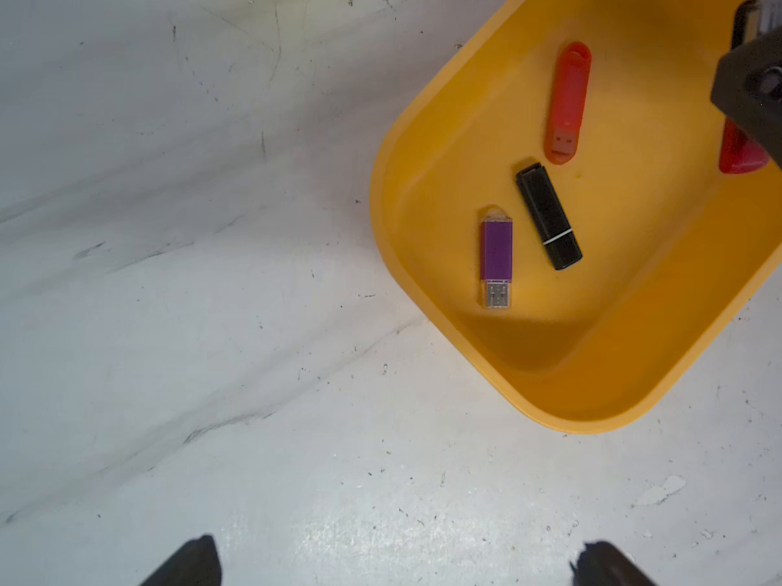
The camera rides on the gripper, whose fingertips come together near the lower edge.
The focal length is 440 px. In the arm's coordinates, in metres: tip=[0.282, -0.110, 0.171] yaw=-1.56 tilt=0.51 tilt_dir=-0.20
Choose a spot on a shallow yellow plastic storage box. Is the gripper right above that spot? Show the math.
Shallow yellow plastic storage box: at (683, 234)
Spot straight below the gripper: (376, 423)
Error right in the picture ≈ 0.183 m
Error up in the picture ≈ 0.102 m
Picture right, in the arm's axes = (cos(yaw), sin(yaw)) = (cos(-1.56), sin(-1.56)) = (0.011, -1.000)
Picture up, in the arm's axes = (-sin(yaw), cos(yaw)) = (1.000, 0.011)
Move = error right × picture right + error up × picture up = 0.183 × (0.011, -1.000) + 0.102 × (1.000, 0.011) = (0.104, -0.182) m
Target = tip + move = (0.282, -0.110) + (0.104, -0.182) = (0.386, -0.292) m
Distance to move = √(0.104² + (-0.182)²) = 0.210 m
Lined up (within 0.02 m)? 0.210 ≥ 0.02, so no
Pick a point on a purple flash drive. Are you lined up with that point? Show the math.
Purple flash drive: at (498, 226)
Spot straight below the gripper: (376, 423)
Error right in the picture ≈ 0.068 m
Error up in the picture ≈ 0.103 m
Picture right, in the arm's axes = (cos(yaw), sin(yaw)) = (cos(-1.56), sin(-1.56)) = (0.011, -1.000)
Picture up, in the arm's axes = (-sin(yaw), cos(yaw)) = (1.000, 0.011)
Move = error right × picture right + error up × picture up = 0.068 × (0.011, -1.000) + 0.103 × (1.000, 0.011) = (0.104, -0.067) m
Target = tip + move = (0.282, -0.110) + (0.104, -0.067) = (0.386, -0.177) m
Distance to move = √(0.104² + (-0.067)²) = 0.124 m
Lined up (within 0.02 m)? 0.124 ≥ 0.02, so no
